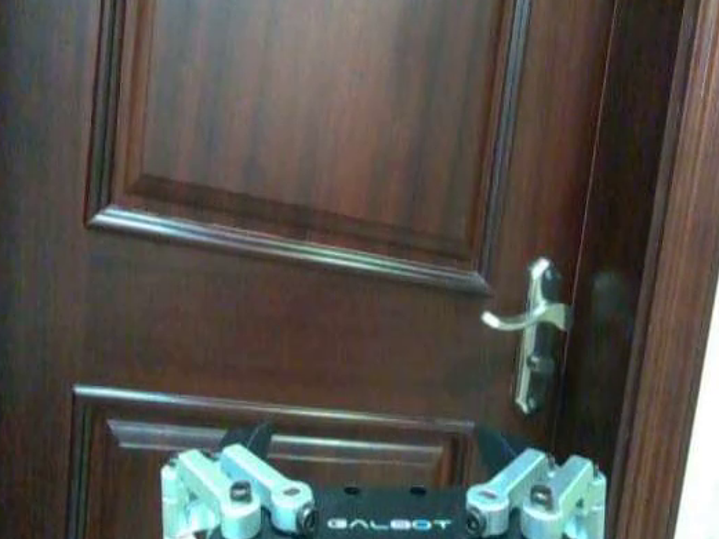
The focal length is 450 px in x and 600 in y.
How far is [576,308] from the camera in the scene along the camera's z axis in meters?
0.569

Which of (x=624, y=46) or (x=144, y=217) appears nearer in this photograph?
(x=144, y=217)

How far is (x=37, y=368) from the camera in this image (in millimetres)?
428

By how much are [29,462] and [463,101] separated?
54.2 cm

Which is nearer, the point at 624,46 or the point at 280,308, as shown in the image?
the point at 280,308

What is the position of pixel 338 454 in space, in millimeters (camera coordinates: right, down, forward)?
(-25, 165, 528)

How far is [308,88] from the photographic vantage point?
1.568 feet

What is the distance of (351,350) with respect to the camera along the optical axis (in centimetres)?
51.9

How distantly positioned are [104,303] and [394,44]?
14.39 inches

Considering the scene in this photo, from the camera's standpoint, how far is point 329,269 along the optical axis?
502 millimetres

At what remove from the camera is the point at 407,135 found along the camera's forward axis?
512mm

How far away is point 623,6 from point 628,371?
33.0cm

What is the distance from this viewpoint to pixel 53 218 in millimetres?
421

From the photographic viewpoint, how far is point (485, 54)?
528 millimetres

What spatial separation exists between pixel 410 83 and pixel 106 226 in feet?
1.106

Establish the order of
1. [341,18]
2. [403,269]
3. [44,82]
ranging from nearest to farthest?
[44,82] → [341,18] → [403,269]

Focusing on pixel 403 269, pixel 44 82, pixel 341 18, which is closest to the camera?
pixel 44 82

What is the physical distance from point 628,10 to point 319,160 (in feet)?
1.307

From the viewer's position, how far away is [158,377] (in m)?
0.459

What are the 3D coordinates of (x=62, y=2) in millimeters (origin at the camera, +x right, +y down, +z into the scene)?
(-275, -186, 412)

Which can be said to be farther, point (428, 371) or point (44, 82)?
point (428, 371)

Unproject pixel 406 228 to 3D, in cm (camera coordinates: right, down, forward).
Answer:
(5.4, -3.6, 52.3)

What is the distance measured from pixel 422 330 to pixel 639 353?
23.5 cm
